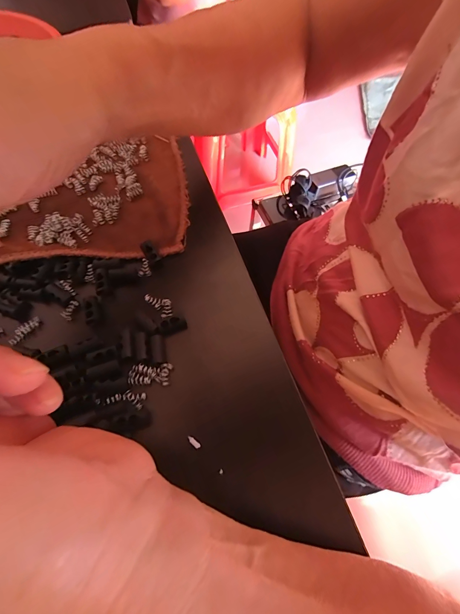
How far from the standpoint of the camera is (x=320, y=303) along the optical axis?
12.13 inches

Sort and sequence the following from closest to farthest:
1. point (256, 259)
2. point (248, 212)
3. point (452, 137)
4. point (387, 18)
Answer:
point (452, 137), point (387, 18), point (256, 259), point (248, 212)

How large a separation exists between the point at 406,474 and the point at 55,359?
12.95 inches

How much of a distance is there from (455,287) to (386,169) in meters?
0.108

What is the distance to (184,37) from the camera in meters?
0.169

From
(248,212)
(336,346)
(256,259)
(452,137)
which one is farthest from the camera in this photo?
(248,212)

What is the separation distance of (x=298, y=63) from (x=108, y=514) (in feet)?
0.993

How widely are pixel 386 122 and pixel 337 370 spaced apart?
22.0 centimetres

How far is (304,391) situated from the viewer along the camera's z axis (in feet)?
1.073

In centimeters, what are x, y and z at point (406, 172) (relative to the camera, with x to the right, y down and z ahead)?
(12.1, -9.3, 20.3)

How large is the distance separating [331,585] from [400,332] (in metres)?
0.180

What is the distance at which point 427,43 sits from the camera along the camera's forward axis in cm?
18.8

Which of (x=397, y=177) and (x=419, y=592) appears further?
(x=397, y=177)

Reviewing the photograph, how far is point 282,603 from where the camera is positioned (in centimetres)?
10.3

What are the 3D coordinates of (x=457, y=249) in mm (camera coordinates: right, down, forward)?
(140, -36, 184)

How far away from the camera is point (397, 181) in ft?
0.705

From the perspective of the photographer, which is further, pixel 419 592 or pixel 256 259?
pixel 256 259

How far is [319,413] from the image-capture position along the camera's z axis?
0.314 metres

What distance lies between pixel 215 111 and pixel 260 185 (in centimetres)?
91.9

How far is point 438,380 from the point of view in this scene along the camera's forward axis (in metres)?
0.211

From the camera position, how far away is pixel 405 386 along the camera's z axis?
0.751 ft

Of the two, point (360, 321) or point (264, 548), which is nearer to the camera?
point (264, 548)

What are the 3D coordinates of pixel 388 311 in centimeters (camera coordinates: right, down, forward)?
(13.4, 0.3, 25.6)
